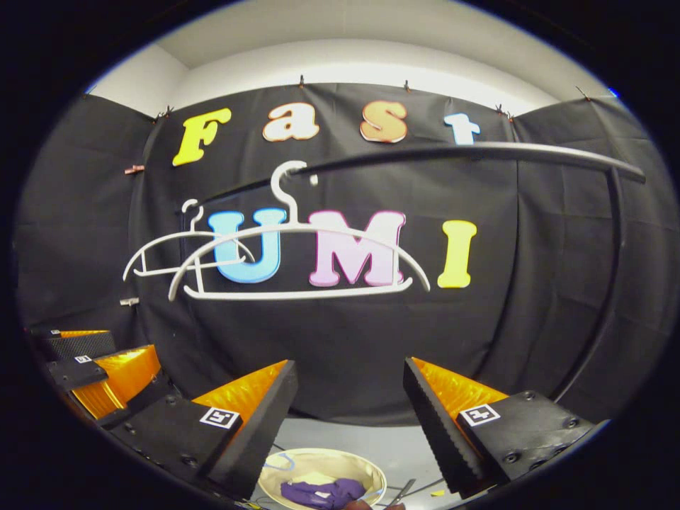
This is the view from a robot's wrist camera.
[request] How far is the surface at (x=538, y=287) from where the picture was taken?
[reply] The camera is 709 mm from the surface at (x=538, y=287).
[request] How far is the surface at (x=242, y=175) from where the picture was taken?
[reply] The camera is 807 mm from the surface at (x=242, y=175).
[request] How far is the surface at (x=229, y=159) from where the picture was taken?
[reply] The camera is 801 mm from the surface at (x=229, y=159).
[request] How far is the surface at (x=372, y=275) from where the picture was taken?
[reply] The camera is 807 mm from the surface at (x=372, y=275).
